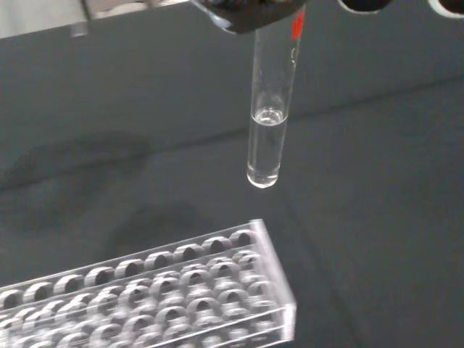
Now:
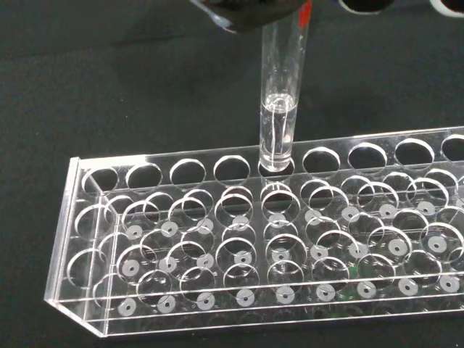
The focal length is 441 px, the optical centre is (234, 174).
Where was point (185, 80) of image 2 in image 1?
[49, 213]
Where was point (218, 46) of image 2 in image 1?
[75, 182]
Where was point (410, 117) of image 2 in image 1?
[215, 217]
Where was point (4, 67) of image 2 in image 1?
out of view
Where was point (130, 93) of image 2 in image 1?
[5, 231]
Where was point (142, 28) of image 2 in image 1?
[13, 176]
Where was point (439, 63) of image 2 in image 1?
[234, 174]
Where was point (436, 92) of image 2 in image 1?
[232, 195]
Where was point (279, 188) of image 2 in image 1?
[107, 291]
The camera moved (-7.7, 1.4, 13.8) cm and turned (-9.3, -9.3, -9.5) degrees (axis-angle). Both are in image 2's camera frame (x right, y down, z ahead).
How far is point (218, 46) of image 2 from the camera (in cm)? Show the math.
Same point in image 1: (75, 182)
Lens distortion: small
With the camera's turn undone = (75, 182) rotated by (9.3, 9.3, 9.5) degrees = (157, 91)
Parallax in x = 157 − 218 = -61 px
Pixels from centre = 157 − 234 = -77 px
Depth = (focal length × move right − pixels from centre × move ahead) ÷ parallax = (441 × (-7.7) − (-77) × 13.8) ÷ (-61) = (-3395.7 − (-1062.6)) ÷ (-61) = -2333.1 ÷ (-61) = 38.2 cm
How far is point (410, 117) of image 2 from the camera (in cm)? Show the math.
Same point in image 1: (215, 217)
Lens distortion: small
With the camera's turn undone = (215, 217) rotated by (9.3, 9.3, 9.5) degrees = (286, 148)
Parallax in x = 286 − 410 = -124 px
Pixels from centre = 286 − 234 = 52 px
Depth = (focal length × move right − pixels from centre × move ahead) ÷ parallax = (441 × (-7.7) − 52 × 13.8) ÷ (-124) = (-3395.7 − 717.6) ÷ (-124) = -4113.3 ÷ (-124) = 33.2 cm
